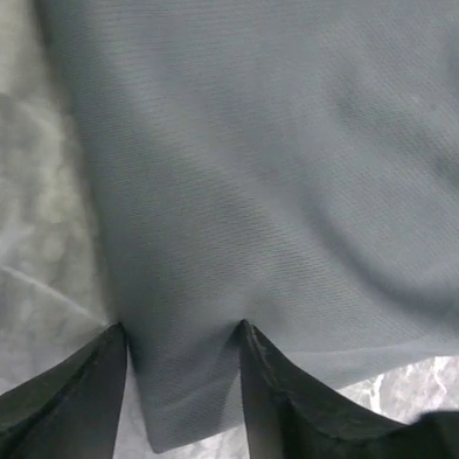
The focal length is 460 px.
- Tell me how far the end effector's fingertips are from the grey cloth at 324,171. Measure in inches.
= 2.7
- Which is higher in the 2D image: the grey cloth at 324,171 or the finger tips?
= the grey cloth at 324,171
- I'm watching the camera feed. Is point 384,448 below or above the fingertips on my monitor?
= below
